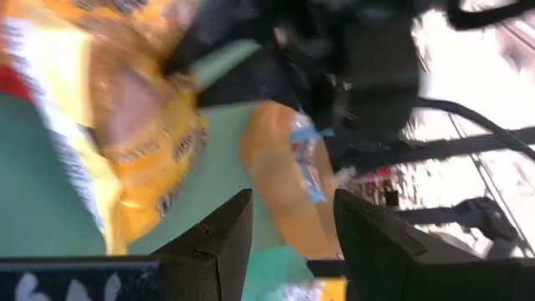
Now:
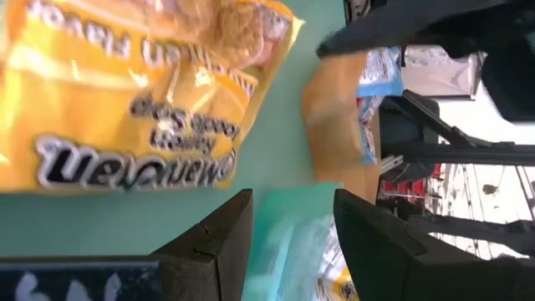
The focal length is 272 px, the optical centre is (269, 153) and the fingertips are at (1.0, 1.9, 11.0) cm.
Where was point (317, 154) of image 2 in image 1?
[267, 197]
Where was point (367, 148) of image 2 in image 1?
[312, 186]
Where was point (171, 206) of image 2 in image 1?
out of view
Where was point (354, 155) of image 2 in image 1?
[302, 196]
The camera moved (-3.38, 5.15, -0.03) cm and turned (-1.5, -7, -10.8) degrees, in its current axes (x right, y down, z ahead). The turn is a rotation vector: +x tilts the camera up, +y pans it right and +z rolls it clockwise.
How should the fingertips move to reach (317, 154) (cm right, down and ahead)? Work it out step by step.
Same point in image 1: (267, 197)
Lens distortion: small
With the camera's turn undone = (267, 197) rotated by (1.5, 7, 10.8) degrees = (293, 192)
Parallax in y = 192 − 154 = 38 px
Pixels from centre = 192 − 153 = 39 px
Depth = (focal length × move down − pixels from centre × move ahead) ÷ parallax = (272 × 5.15 − 39 × (-0.03)) ÷ 38 = (1400.8 − (-1.17)) ÷ 38 = 1401.97 ÷ 38 = 36.9 cm
Right of the camera = (x − centre x) × depth ÷ focal length = (317 − 269) × 36.9 ÷ 272 = 6.5 cm
Down from the camera = (y − centre y) × depth ÷ focal length = (154 − 153) × 36.9 ÷ 272 = 0.1 cm
From the fingertips = (right, down, depth) − fingertips = (6.5, 0.1, 36.9) − (1.0, 1.9, 11.0) = (5.5, -1.8, 25.9) cm
Between the fingers? no
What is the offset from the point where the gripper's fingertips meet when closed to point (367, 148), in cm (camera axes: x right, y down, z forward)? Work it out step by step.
Same point in image 1: (312, 186)
Lens distortion: small
With the camera's turn undone = (312, 186) rotated by (1.5, 7, 10.8) degrees = (340, 190)
Parallax in y = 190 − 148 = 42 px
Pixels from centre = 190 − 153 = 37 px
Depth = (focal length × move down − pixels from centre × move ahead) ÷ parallax = (272 × 5.15 − 37 × (-0.03)) ÷ 42 = (1400.8 − (-1.11)) ÷ 42 = 1401.91 ÷ 42 = 33.4 cm
Right of the camera = (x − centre x) × depth ÷ focal length = (367 − 269) × 33.4 ÷ 272 = 12.0 cm
Down from the camera = (y − centre y) × depth ÷ focal length = (148 − 153) × 33.4 ÷ 272 = -0.6 cm
From the fingertips = (right, down, depth) − fingertips = (12.0, -0.6, 33.4) − (1.0, 1.9, 11.0) = (11.0, -2.5, 22.4) cm
Between the fingers? no
